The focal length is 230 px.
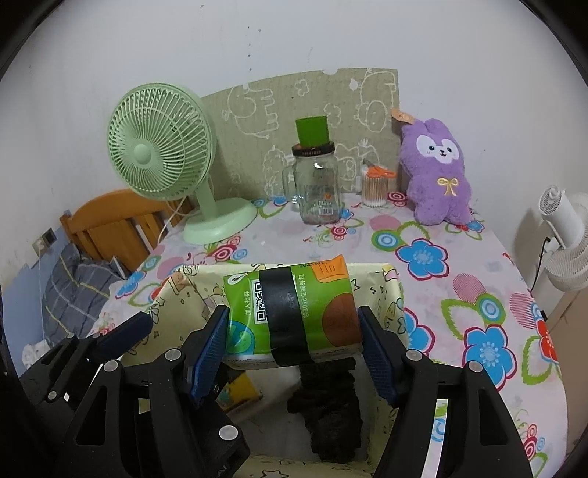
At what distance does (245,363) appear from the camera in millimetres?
104

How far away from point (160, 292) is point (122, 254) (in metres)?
0.85

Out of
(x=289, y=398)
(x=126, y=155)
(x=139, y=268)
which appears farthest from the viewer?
(x=139, y=268)

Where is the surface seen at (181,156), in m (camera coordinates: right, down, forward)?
(-0.167, -0.144, 0.291)

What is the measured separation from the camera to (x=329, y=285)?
0.369ft

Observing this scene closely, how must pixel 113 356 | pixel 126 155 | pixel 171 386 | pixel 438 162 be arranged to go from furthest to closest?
pixel 438 162, pixel 126 155, pixel 113 356, pixel 171 386

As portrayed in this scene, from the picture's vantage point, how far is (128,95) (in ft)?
0.71

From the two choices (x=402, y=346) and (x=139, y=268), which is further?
(x=139, y=268)

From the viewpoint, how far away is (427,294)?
0.24 m

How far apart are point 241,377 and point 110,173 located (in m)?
0.80

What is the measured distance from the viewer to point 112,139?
0.26 metres

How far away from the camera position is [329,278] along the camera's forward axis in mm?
115

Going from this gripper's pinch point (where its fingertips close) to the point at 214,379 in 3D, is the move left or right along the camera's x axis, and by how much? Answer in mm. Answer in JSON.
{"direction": "left", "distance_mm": 35}

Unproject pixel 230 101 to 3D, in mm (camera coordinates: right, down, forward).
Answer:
(-138, -337, 412)

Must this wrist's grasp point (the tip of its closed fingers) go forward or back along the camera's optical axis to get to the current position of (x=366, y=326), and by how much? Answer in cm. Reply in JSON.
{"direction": "back", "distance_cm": 3.3}

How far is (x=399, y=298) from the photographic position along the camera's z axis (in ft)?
0.44

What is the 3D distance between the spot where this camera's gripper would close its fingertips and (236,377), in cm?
7.5

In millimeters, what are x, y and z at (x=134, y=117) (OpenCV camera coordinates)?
(-242, -206, 237)

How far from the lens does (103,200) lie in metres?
0.61

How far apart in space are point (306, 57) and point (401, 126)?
0.795ft

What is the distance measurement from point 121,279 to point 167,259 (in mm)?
569

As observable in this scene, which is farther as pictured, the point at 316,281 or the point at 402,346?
the point at 316,281

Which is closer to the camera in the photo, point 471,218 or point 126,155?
point 126,155

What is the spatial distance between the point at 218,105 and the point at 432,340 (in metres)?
0.58

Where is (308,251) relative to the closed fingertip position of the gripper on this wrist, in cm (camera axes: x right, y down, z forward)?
(2.4, -3.7, 22.5)

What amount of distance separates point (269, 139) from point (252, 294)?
441mm

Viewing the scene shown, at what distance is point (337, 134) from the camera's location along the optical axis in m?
0.43
